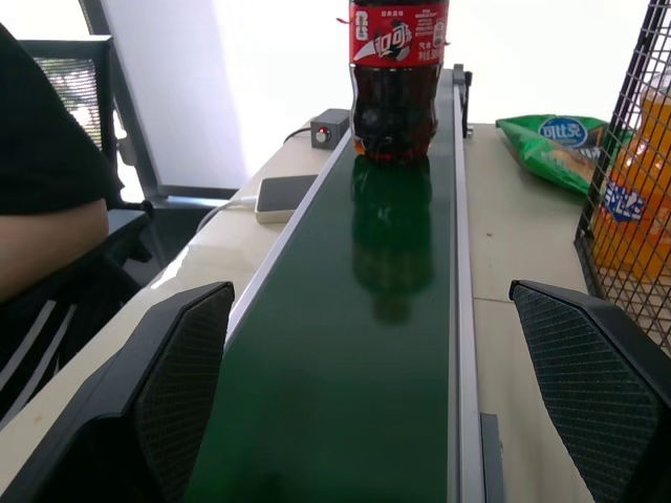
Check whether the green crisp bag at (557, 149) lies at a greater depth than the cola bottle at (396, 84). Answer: yes
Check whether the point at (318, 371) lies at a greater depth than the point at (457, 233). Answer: no
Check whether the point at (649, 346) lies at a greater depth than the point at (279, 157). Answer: no
